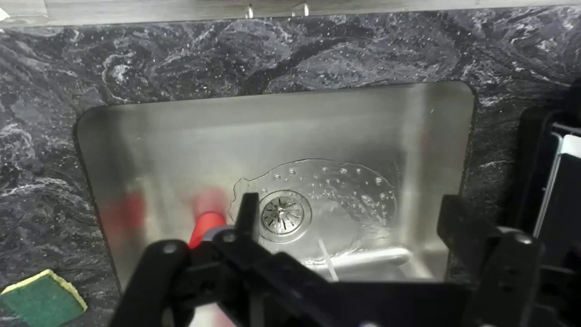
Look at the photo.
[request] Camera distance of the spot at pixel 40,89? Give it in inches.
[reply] 14.1
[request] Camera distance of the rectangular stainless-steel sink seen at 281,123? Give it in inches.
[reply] 22.4
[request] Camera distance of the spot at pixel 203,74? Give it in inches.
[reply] 14.9
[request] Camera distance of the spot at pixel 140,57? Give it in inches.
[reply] 14.3
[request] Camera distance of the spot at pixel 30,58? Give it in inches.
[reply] 13.6
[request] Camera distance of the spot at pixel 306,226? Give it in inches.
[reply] 26.1
